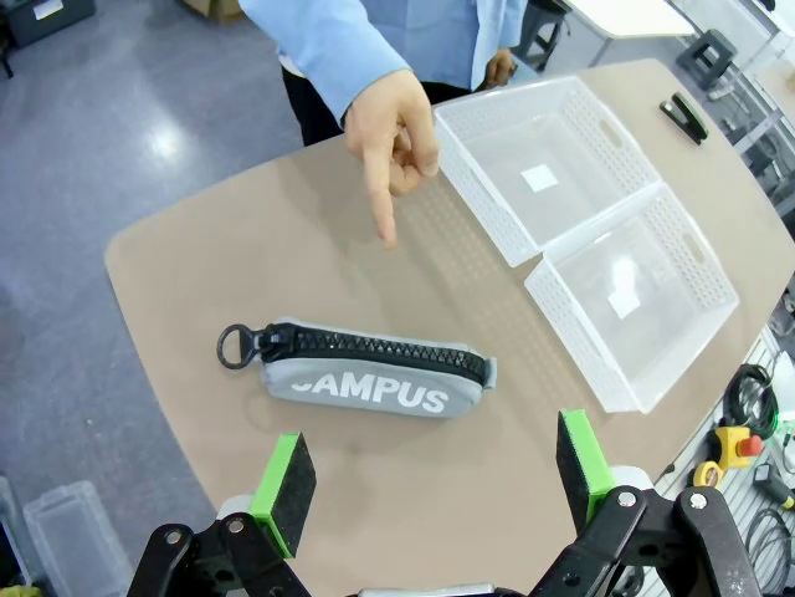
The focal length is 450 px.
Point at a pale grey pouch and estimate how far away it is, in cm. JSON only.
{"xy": [313, 363], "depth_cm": 36.4}
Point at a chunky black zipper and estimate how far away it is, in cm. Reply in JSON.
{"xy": [282, 341], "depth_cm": 36.6}
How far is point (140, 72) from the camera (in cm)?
159.3
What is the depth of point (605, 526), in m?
0.08
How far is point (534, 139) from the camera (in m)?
0.63
